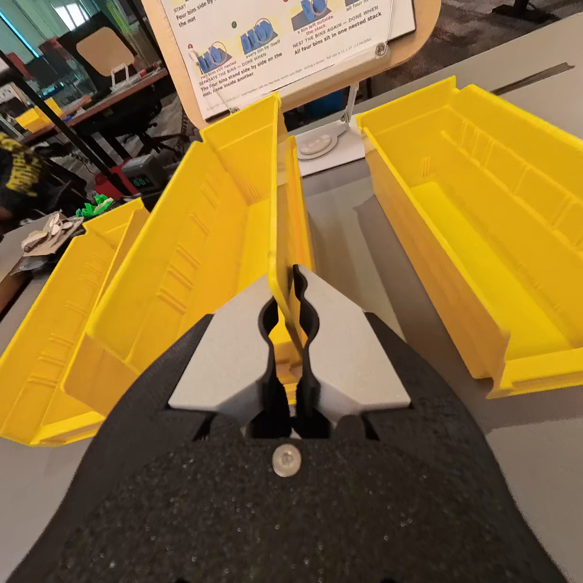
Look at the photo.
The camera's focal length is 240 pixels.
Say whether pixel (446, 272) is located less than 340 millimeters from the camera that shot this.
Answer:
Yes
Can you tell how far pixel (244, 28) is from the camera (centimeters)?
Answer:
30.7 centimeters
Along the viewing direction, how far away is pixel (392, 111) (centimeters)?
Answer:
27.5 centimeters
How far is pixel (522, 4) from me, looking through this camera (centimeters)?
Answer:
176.6 centimeters
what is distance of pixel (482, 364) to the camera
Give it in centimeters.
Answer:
15.8 centimeters
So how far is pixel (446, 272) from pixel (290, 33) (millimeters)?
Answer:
354 millimeters
